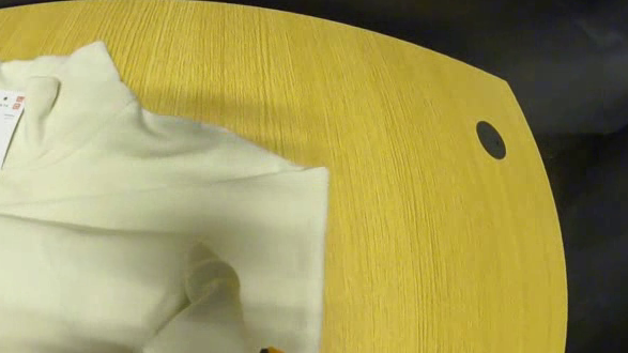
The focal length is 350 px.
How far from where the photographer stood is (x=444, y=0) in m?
0.318

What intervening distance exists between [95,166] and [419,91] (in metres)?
0.330

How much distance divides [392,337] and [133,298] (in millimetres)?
195

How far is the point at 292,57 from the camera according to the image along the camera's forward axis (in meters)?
0.312

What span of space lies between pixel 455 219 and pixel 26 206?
1.157 ft

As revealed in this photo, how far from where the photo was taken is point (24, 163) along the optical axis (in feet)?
0.583

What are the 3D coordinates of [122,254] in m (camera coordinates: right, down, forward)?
(-0.110, 0.050, 0.171)

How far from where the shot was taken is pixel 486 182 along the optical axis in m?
0.346

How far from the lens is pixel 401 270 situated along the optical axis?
0.866ft

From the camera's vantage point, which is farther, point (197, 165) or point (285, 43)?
point (285, 43)

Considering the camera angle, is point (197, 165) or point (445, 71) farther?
point (445, 71)

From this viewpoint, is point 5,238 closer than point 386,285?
Yes

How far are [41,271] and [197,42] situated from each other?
25.3 cm

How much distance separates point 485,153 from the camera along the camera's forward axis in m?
0.366

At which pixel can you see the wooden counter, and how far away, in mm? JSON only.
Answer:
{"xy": [437, 252], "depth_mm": 283}

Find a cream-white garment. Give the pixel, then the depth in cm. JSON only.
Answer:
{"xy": [19, 274], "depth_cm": 14.0}

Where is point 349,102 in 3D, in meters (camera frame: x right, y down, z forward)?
(0.035, -0.079, 0.315)

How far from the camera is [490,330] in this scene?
27.5 centimetres

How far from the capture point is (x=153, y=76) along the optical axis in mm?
252
